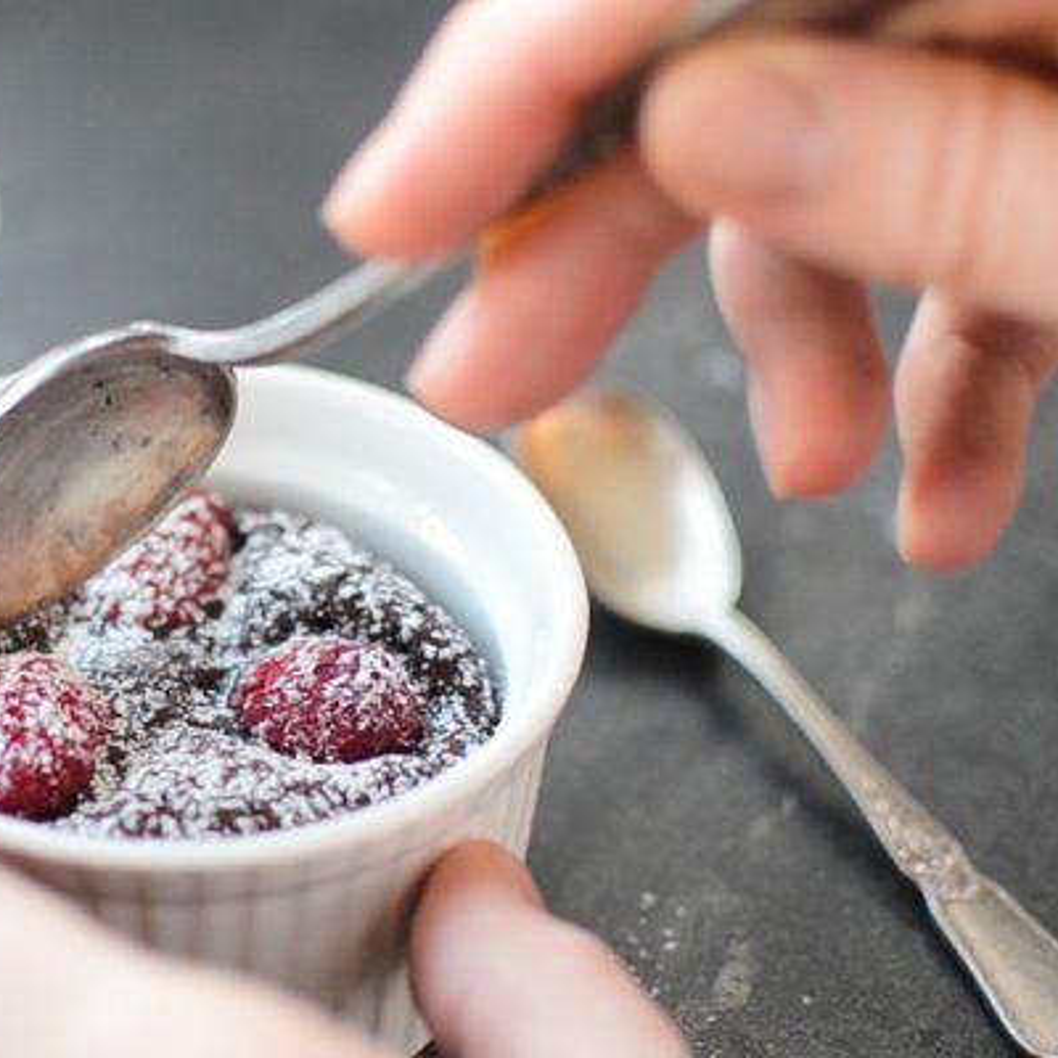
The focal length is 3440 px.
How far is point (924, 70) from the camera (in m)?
0.311
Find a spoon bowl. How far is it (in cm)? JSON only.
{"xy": [54, 482], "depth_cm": 38.2}
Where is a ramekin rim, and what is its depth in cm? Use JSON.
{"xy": [204, 850], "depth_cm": 34.3}
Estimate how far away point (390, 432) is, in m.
0.411
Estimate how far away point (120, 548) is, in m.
0.392
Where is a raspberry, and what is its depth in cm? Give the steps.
Location: (329, 702)
Edge pixels: (234, 691), (419, 710)
Apparent size = √((419 - 234)² + (710 - 691)²) = 186 px
Physical size ≈ 2.0 cm
Depth = focal length × physical size / apparent size = 3440 × 2.0 / 186 = 37.0 cm
